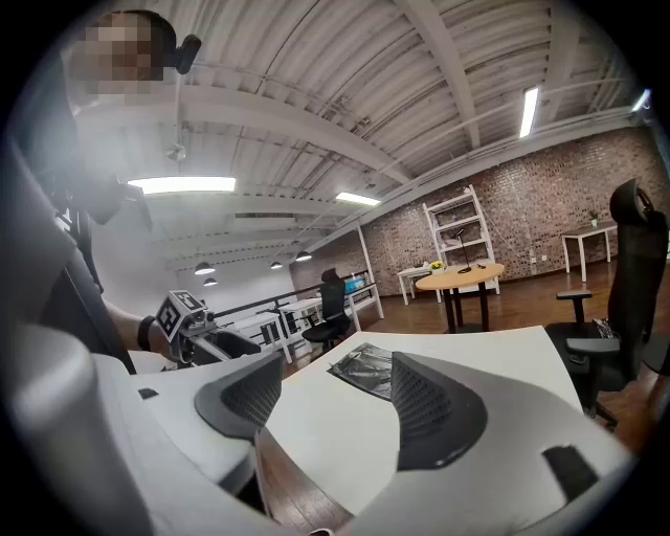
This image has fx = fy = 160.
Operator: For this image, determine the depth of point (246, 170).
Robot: Its depth is about 2.01m.
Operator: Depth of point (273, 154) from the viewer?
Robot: Somewhere near 1.91m.
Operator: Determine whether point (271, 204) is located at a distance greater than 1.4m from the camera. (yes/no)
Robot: yes
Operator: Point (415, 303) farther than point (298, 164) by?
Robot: About 1.05m further away.
